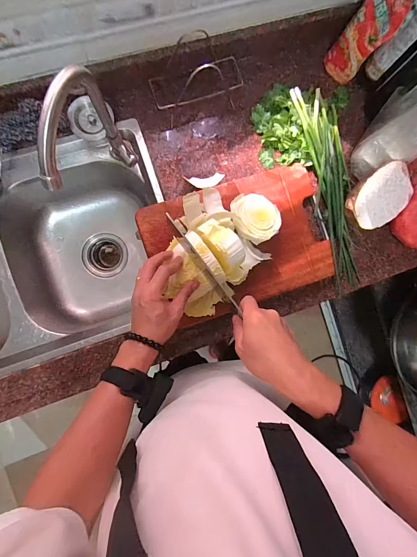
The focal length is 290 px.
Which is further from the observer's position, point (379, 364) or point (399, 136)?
point (379, 364)

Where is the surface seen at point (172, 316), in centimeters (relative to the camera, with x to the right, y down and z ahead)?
(-5.5, 5.8, 44.6)

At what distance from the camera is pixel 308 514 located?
193mm

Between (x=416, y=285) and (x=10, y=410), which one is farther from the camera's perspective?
(x=416, y=285)

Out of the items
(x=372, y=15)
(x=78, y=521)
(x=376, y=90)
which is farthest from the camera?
(x=376, y=90)

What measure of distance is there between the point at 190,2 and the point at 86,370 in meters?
0.655

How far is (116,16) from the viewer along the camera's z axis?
443 millimetres

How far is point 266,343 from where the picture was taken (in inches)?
14.03

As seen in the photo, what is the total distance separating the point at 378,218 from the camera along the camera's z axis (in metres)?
0.568

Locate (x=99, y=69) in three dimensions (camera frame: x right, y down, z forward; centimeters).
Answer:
(-19.2, -36.8, 51.6)

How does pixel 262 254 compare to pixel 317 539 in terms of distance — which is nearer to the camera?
pixel 317 539

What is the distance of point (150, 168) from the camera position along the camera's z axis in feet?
1.897

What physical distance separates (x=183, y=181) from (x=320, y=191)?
0.277 m

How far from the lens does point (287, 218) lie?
0.585 m

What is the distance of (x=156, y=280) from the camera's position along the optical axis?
441 millimetres

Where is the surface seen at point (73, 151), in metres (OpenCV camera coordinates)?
(-0.260, -0.247, 0.569)

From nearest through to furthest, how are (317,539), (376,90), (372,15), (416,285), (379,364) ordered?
(317,539)
(372,15)
(376,90)
(416,285)
(379,364)

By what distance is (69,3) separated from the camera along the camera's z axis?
40.6 cm

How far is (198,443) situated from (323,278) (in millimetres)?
427

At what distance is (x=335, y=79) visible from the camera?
2.050 feet

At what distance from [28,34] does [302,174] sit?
0.506m

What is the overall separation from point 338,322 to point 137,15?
1334 mm

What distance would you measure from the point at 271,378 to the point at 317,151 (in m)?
0.458
